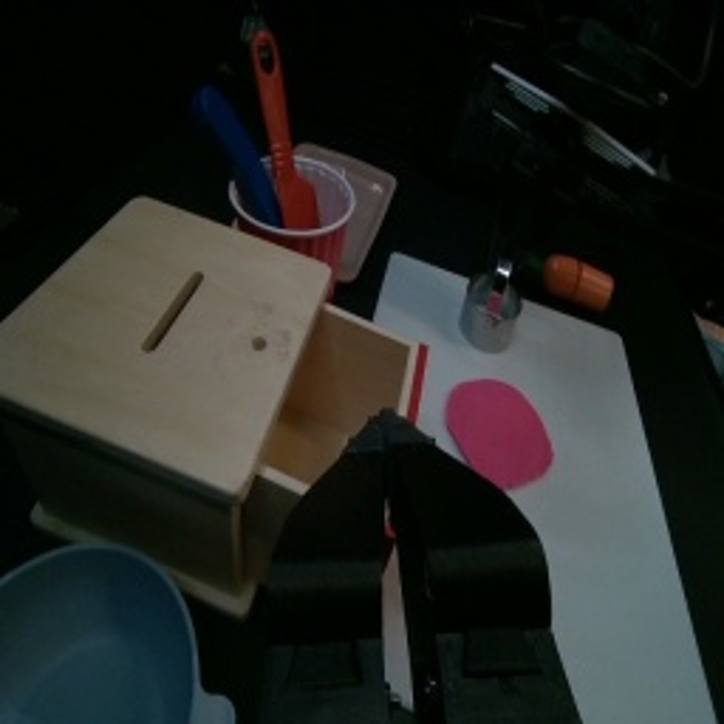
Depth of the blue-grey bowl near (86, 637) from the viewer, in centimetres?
Roughly 23.4 centimetres

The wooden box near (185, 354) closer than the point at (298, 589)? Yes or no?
No

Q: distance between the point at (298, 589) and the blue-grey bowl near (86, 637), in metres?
Roughly 0.228 metres

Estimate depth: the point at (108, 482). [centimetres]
Roughly 22.6 centimetres

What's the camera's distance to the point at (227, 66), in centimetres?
Roughly 74.5 centimetres

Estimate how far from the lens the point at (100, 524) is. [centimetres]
Roughly 25.9 centimetres

